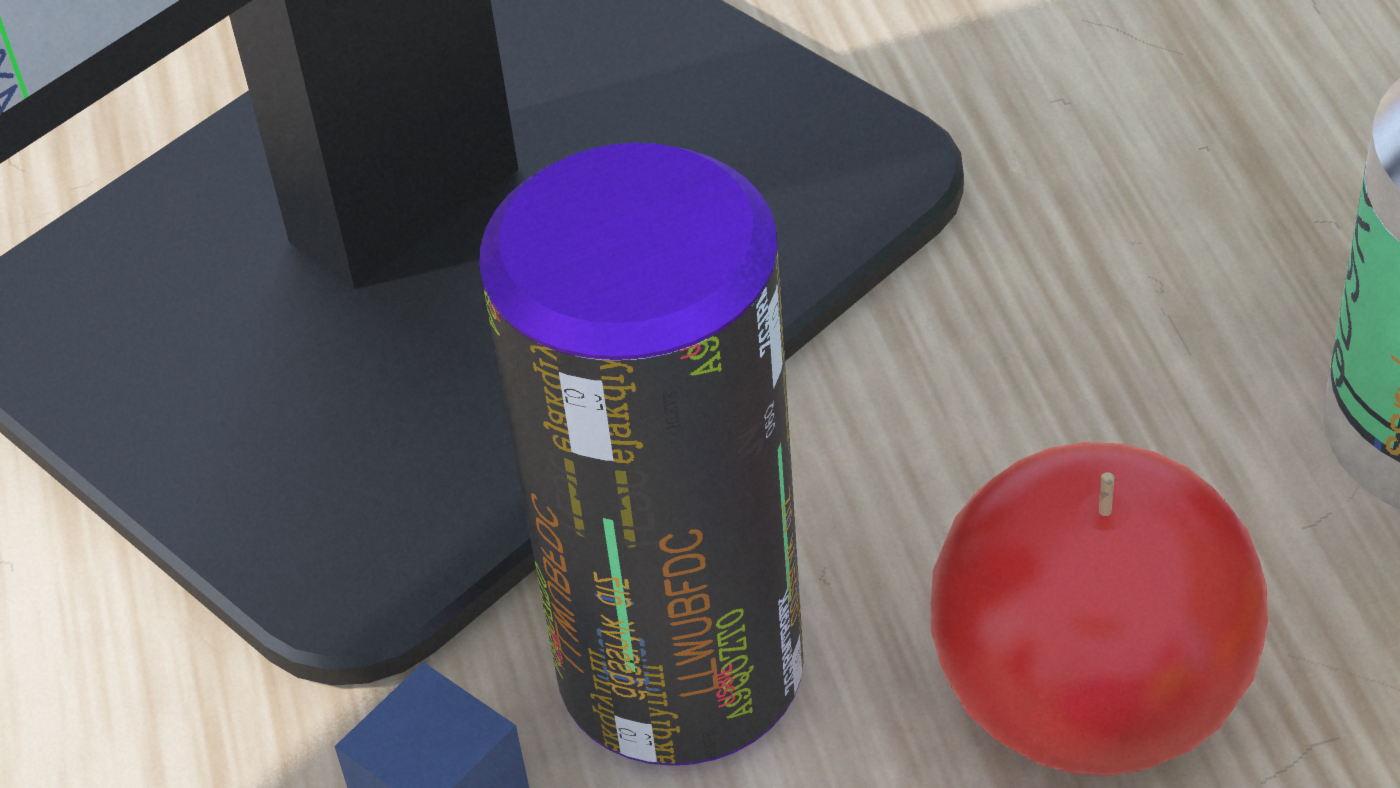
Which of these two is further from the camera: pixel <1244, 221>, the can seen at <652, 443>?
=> pixel <1244, 221>
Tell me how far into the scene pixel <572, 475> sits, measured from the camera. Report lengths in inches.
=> 18.2
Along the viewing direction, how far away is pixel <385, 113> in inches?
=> 23.4
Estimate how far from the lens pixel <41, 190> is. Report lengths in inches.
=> 26.1
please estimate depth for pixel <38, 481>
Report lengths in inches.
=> 23.5
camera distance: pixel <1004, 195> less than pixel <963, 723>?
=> Nope
